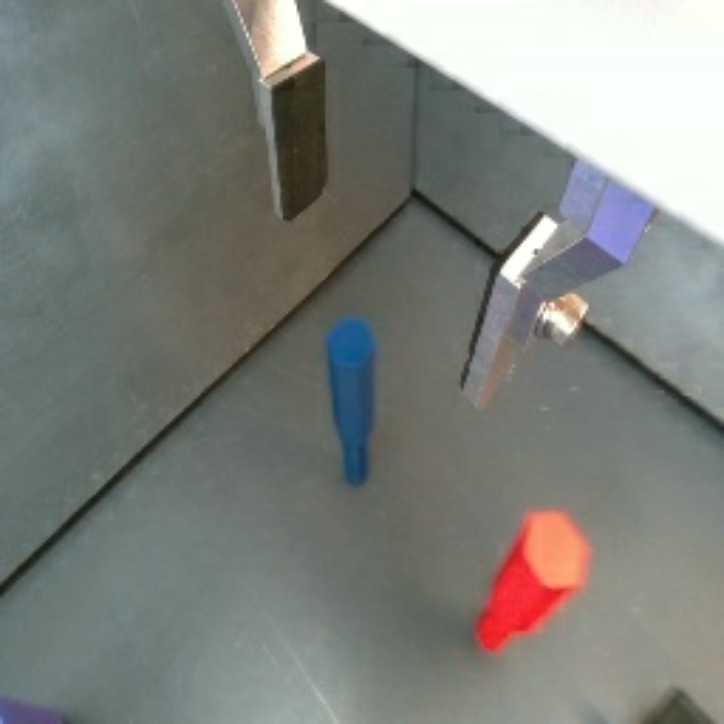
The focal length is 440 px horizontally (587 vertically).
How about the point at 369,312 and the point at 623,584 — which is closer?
the point at 623,584

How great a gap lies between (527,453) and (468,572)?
7.3 centimetres

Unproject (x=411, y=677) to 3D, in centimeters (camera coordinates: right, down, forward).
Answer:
(3.0, 12.2, 22.9)

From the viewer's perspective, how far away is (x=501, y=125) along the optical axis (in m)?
0.348

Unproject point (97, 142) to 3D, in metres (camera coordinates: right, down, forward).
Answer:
(-0.154, -0.100, 0.264)

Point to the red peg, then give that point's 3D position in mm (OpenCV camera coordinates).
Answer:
(527, 581), at (64, 59, 161)

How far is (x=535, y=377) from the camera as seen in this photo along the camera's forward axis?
311 millimetres

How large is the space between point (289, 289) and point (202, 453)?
10.9 centimetres

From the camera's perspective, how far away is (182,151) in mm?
290

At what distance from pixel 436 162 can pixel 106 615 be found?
1.136 ft

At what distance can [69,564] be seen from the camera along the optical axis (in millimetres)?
259

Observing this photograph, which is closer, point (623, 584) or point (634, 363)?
point (623, 584)

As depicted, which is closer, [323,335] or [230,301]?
[230,301]

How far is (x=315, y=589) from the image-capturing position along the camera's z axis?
9.85 inches

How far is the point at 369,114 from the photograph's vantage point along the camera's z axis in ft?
1.174

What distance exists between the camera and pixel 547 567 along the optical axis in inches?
6.06

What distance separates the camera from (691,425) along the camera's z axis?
0.290m

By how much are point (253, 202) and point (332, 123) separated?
8.0cm
